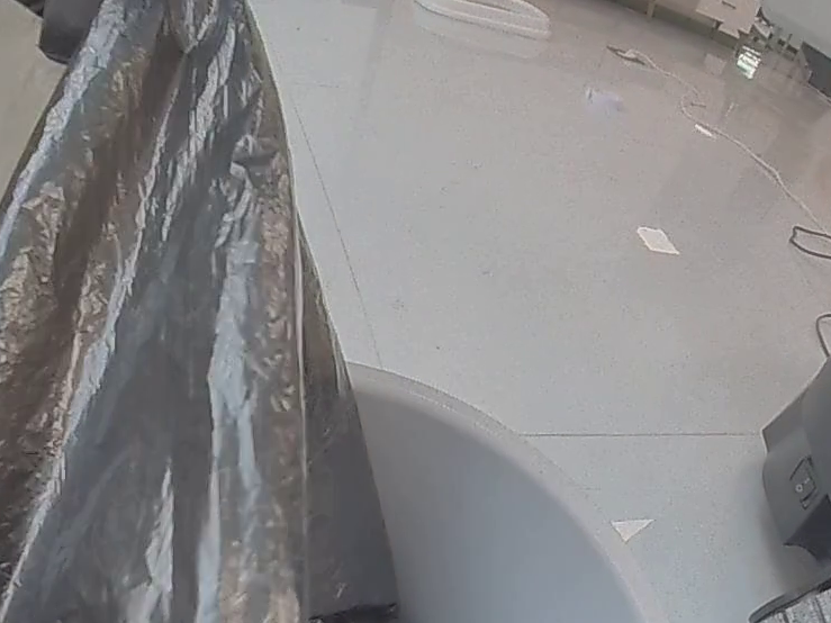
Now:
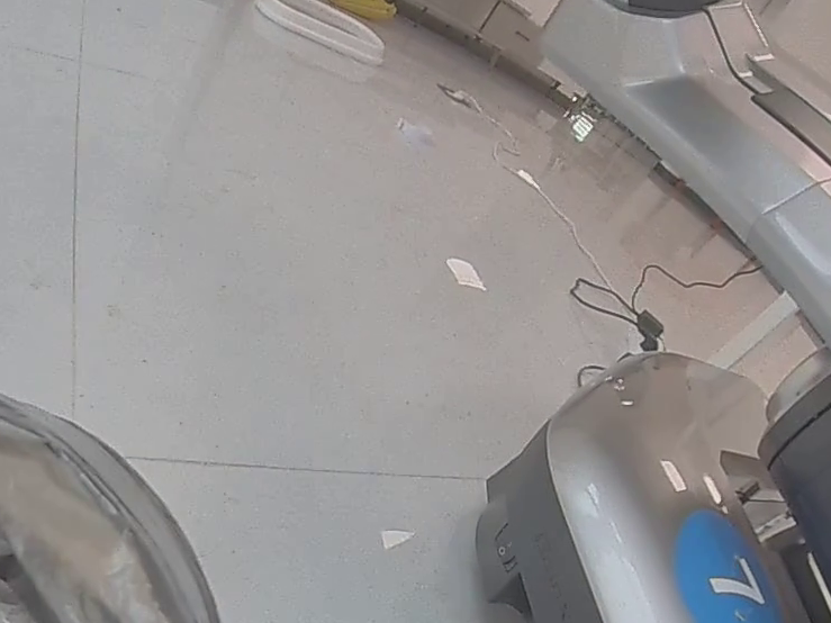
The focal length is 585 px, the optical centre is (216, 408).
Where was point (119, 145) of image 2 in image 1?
[349, 155]
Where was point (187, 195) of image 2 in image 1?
[425, 193]
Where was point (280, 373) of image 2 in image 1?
[554, 349]
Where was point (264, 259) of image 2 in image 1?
[512, 244]
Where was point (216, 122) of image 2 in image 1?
[425, 120]
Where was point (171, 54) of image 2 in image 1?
[360, 63]
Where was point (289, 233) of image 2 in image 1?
[525, 216]
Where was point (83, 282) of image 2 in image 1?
[360, 284]
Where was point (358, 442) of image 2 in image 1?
[637, 407]
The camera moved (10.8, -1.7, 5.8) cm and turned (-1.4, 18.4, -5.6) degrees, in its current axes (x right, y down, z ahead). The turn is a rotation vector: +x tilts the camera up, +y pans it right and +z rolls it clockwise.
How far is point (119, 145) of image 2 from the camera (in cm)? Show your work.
Match in image 1: (349, 155)
Lens distortion: too large to triangulate
Estimated depth ≈ 80.7 cm
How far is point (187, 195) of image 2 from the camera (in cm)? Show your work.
Match in image 1: (425, 193)
Lens distortion: too large to triangulate
Estimated depth ≈ 78.0 cm
